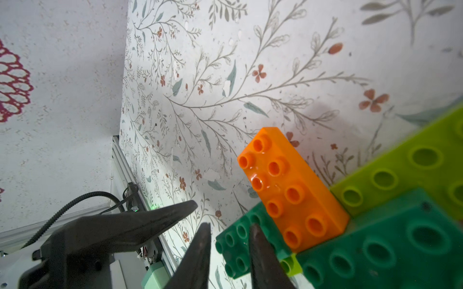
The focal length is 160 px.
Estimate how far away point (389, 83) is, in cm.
8.9
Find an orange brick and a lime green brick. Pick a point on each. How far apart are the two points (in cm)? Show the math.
Orange brick: pixel (309, 216), depth ≈ 7.8 cm
Lime green brick: pixel (413, 164), depth ≈ 6.8 cm
Offset across the image ≈ 4.6 cm
Depth offset = 7.8 - 6.8 = 1.0 cm
Straight-line distance = sqrt(offset across the image^2 + depth offset^2) = sqrt(4.6^2 + 1.0^2) = 4.7 cm
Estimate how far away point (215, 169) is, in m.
0.19
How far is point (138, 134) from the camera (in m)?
0.38
